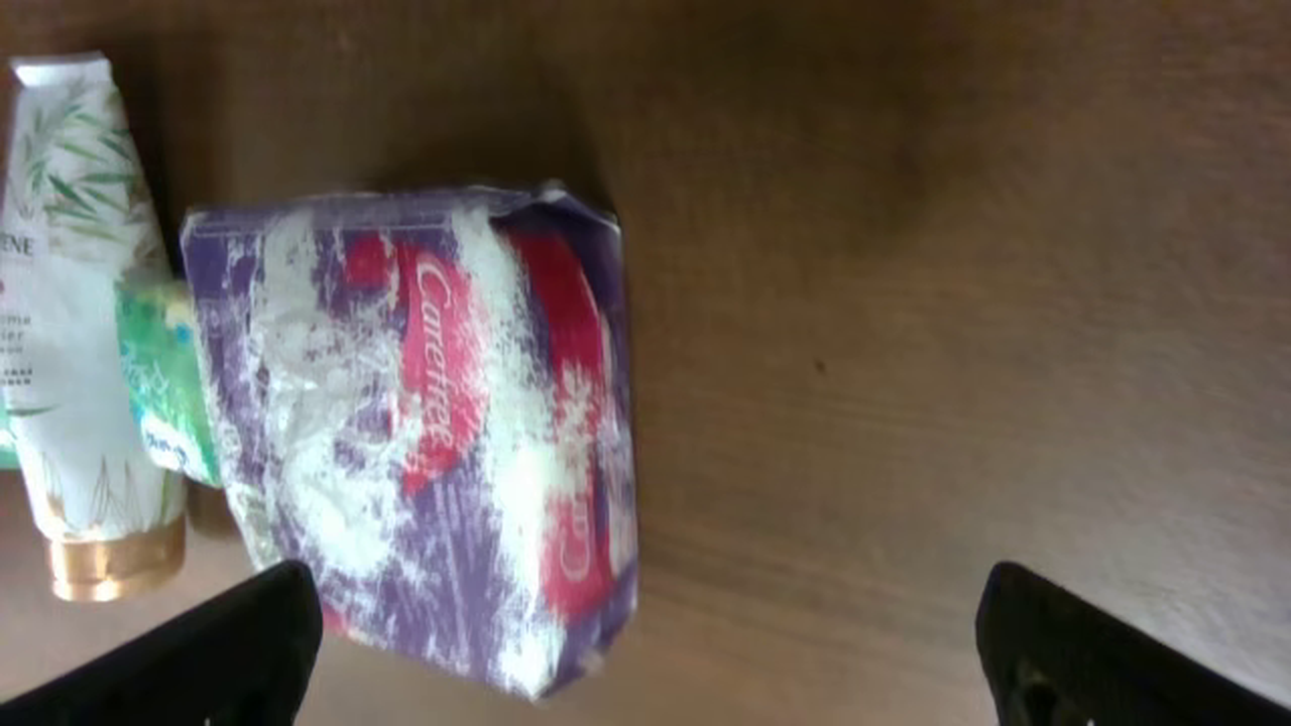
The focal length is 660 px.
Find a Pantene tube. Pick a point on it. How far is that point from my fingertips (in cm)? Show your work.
Where the fingertips would meet: pixel (638, 601), depth ≈ 9.5 cm
Pantene tube: pixel (77, 220), depth ≈ 23.9 cm
Forward = object depth − fingertip depth = 23.9 − 9.5 = 14.4 cm
Right of the fingertips ≈ -20.7 cm
Down from the fingertips ≈ -8.7 cm
Distance = √(forward² + right² + down²) = √(14.4² + (-20.7)² + (-8.7)²) = 26.7 cm
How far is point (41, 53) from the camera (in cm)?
28.6
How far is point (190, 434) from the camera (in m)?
0.240
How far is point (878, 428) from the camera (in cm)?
16.7
